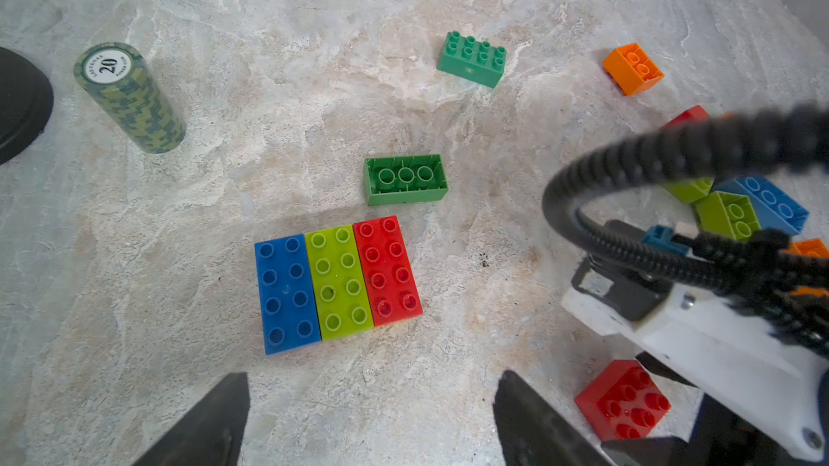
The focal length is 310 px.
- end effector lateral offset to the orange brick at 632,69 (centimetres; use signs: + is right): +27.0
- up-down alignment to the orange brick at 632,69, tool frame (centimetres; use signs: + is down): -5.9
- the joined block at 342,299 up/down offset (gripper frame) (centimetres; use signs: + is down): +4.4
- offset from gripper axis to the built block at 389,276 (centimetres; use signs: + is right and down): (+1.0, +3.8)
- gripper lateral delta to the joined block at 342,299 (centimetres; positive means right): -1.8
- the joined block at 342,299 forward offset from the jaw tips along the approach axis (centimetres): 8.0
